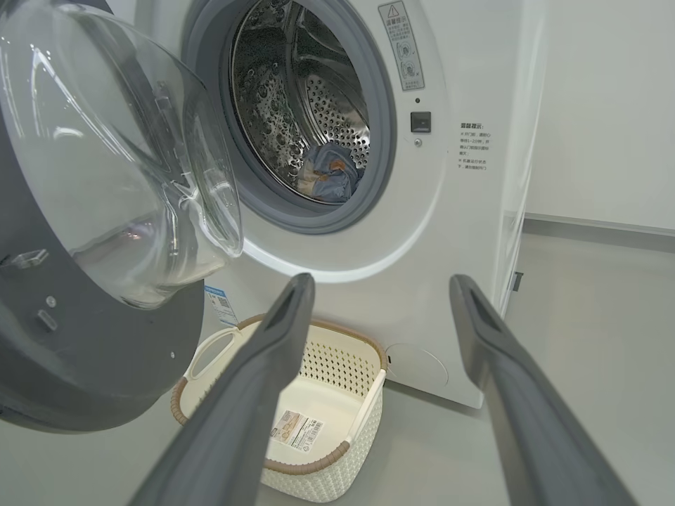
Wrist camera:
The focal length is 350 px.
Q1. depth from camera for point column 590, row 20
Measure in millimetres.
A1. About 622 mm.

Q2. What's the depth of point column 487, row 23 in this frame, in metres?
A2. About 0.260 m.

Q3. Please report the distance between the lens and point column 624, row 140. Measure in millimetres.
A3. About 700 mm.

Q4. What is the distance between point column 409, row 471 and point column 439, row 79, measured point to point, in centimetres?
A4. About 50.3 cm.

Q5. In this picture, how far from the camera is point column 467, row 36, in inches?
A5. About 10.7 in.

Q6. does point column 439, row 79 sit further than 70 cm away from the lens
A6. Nope.

